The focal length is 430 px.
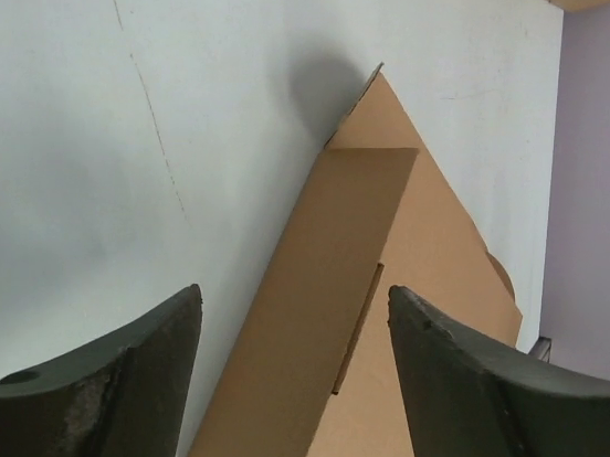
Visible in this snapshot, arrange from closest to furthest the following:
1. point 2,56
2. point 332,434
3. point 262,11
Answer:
point 2,56
point 332,434
point 262,11

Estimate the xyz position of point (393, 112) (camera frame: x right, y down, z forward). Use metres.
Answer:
(0.053, -0.069, 0.261)

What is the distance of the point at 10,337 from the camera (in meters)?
0.141

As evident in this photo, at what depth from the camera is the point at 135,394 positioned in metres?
0.088

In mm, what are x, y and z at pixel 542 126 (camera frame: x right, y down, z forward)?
(328, -141, 604)

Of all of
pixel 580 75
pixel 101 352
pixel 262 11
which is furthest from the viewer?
pixel 580 75

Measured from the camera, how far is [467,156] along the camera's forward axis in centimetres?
41.8

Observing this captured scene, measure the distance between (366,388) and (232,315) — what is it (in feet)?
0.241

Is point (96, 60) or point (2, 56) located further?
point (96, 60)

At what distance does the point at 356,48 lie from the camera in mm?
268

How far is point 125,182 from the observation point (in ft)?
0.545

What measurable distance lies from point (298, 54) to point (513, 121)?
1.222 feet

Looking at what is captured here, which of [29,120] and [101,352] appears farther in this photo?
[29,120]

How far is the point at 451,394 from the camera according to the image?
0.088 m

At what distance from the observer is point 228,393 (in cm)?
20.5

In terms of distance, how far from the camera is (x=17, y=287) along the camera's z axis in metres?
0.141

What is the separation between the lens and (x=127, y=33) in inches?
6.36

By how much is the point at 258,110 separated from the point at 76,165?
0.301ft

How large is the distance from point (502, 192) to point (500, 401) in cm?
48.7

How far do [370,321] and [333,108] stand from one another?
13.0cm

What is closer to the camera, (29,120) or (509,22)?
(29,120)

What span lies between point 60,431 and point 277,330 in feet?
0.491

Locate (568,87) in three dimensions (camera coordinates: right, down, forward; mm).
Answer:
(414, -221, 688)
